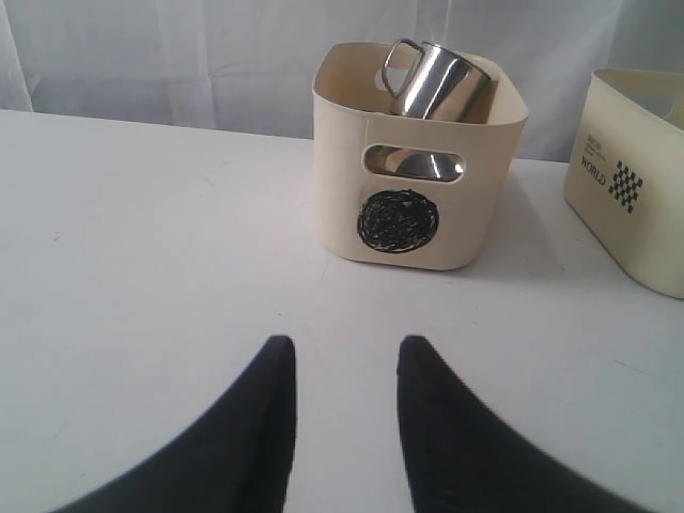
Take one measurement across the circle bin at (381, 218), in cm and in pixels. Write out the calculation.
Actual span ~ 15.7 cm
Edge pixels: (315, 146), (508, 168)
Apparent span = sqrt((508 - 315)**2 + (168 - 146)**2) = 194 px
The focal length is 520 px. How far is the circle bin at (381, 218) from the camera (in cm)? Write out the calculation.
Distance = focal length * actual span / apparent span = 520 * 15.7 / 194 = 42.1 cm
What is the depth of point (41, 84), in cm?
76.1
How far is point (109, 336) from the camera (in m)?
0.37
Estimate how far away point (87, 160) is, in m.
0.61
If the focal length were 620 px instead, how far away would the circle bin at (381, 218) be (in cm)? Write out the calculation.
Distance = focal length * actual span / apparent span = 620 * 15.7 / 194 = 50.2 cm
